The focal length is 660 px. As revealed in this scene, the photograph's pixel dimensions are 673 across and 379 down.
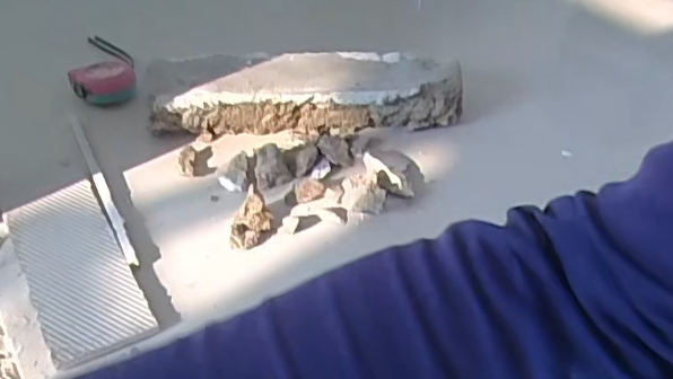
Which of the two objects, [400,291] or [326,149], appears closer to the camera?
[400,291]

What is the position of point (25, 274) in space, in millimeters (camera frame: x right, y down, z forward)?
(-266, 73, 568)

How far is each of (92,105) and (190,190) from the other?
0.655 feet

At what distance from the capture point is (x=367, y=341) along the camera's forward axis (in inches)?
9.27

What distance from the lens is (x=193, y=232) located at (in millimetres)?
630

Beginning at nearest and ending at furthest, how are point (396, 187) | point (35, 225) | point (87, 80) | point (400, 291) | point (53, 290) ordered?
point (400, 291) < point (53, 290) < point (35, 225) < point (396, 187) < point (87, 80)

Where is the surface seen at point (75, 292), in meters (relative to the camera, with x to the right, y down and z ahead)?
(-0.218, 0.086, 0.555)

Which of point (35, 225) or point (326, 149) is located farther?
point (326, 149)

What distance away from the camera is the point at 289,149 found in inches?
29.36

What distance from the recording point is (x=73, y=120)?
0.75 metres

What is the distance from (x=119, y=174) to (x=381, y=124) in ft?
0.96

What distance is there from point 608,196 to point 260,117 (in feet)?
1.74

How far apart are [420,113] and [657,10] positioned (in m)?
0.63

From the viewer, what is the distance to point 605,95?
1003mm

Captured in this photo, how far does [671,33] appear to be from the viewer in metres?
1.09

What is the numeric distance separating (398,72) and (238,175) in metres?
0.22

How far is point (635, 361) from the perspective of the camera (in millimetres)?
228

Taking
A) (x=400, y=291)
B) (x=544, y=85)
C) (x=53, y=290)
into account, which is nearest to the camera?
(x=400, y=291)

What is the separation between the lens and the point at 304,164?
702 millimetres

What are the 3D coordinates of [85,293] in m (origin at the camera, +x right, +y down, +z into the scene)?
(-0.210, 0.087, 0.556)

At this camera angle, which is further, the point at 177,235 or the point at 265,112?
the point at 265,112

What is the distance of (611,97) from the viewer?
1.01 meters

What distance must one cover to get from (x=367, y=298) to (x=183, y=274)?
1.226 feet
